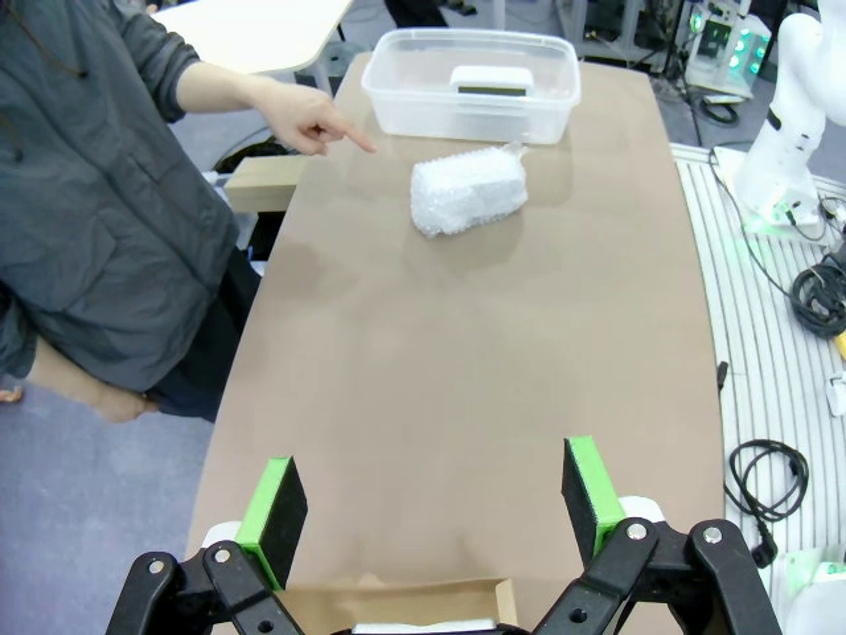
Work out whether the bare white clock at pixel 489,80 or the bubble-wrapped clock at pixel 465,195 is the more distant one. bare white clock
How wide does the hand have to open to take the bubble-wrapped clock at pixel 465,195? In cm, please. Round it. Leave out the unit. 10
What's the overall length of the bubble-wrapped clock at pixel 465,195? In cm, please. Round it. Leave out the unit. 15
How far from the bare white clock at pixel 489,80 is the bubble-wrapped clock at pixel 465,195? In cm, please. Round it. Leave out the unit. 26
